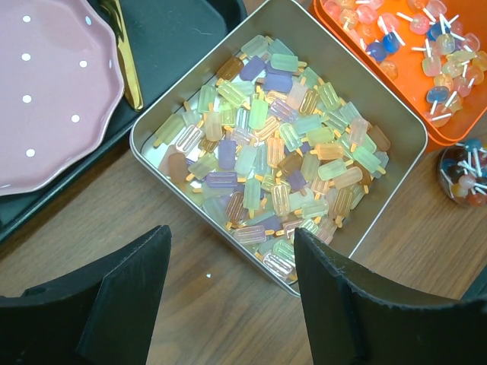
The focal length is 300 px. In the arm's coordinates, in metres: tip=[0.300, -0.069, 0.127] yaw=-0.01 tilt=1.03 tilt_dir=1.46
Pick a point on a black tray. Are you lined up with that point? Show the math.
Black tray: pixel (171, 32)
Spot straight below the gripper: (217, 235)
Offset right in the picture ≈ -0.047 m
Offset up in the picture ≈ 0.191 m
Picture right, in the arm's axes = (cos(yaw), sin(yaw)) = (cos(-0.01), sin(-0.01)) = (1.000, -0.010)
Picture up, in the arm's axes = (-sin(yaw), cos(yaw)) = (0.010, 1.000)
Move = offset right × picture right + offset up × picture up = -0.047 × (1.000, -0.010) + 0.191 × (0.010, 1.000) = (-0.045, 0.191) m
Target = tip + move = (0.300, -0.069) + (-0.045, 0.191) = (0.255, 0.122) m
Distance to move = √((-0.045)² + 0.191²) = 0.196 m
Lined up (within 0.02 m)? 0.196 ≥ 0.02, so no
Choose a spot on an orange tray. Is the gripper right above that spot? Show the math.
Orange tray: pixel (412, 87)
Spot straight below the gripper: (217, 235)
Offset right in the picture ≈ 0.211 m
Offset up in the picture ≈ 0.161 m
Picture right, in the arm's axes = (cos(yaw), sin(yaw)) = (cos(-0.01), sin(-0.01)) = (1.000, -0.010)
Picture up, in the arm's axes = (-sin(yaw), cos(yaw)) = (0.010, 1.000)
Move = offset right × picture right + offset up × picture up = 0.211 × (1.000, -0.010) + 0.161 × (0.010, 1.000) = (0.213, 0.159) m
Target = tip + move = (0.300, -0.069) + (0.213, 0.159) = (0.513, 0.090) m
Distance to move = √(0.213² + 0.159²) = 0.266 m
Lined up (within 0.02 m)? 0.266 ≥ 0.02, so no
